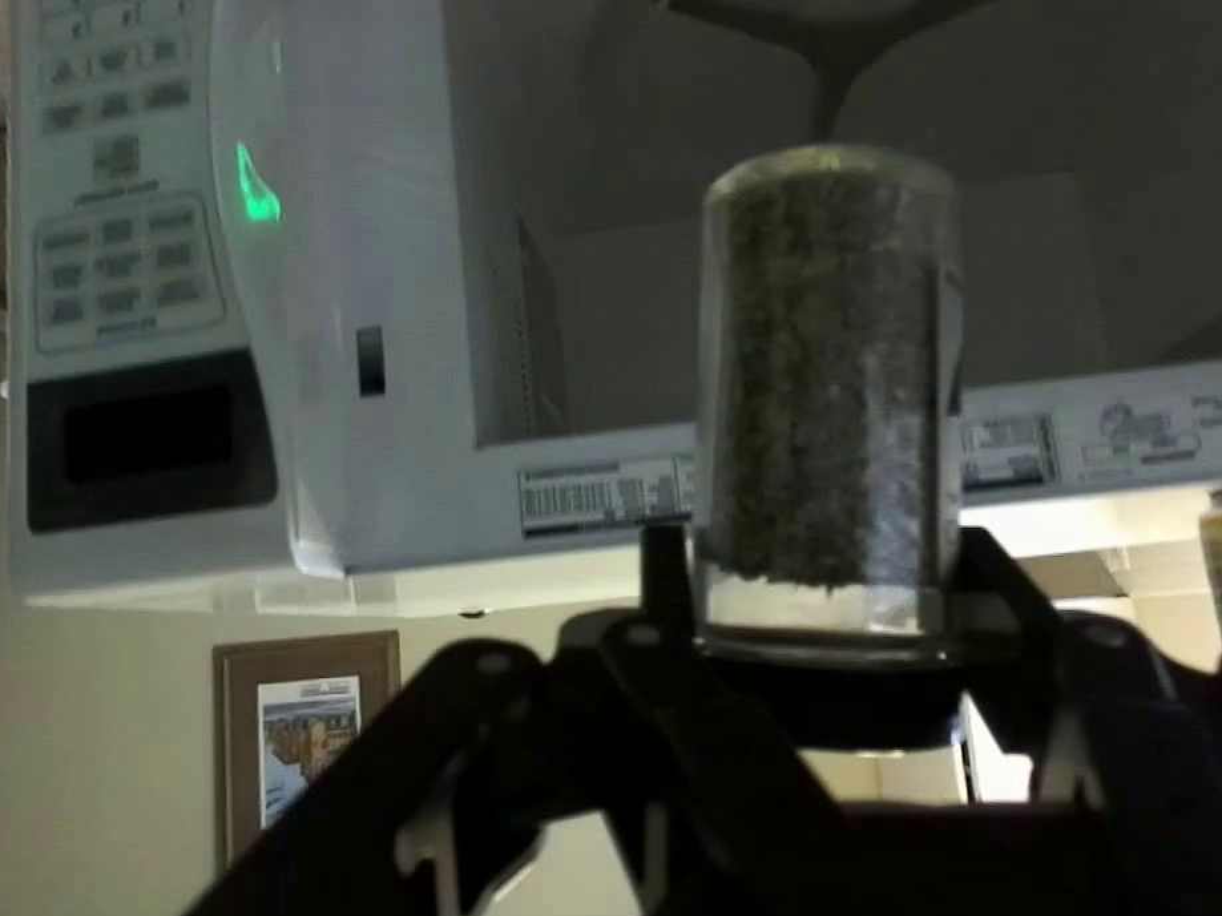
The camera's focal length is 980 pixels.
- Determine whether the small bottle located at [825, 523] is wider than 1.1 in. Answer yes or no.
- Yes
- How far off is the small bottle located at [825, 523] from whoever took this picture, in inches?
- About 5.8 in
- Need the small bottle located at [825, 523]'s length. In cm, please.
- About 8.2 cm
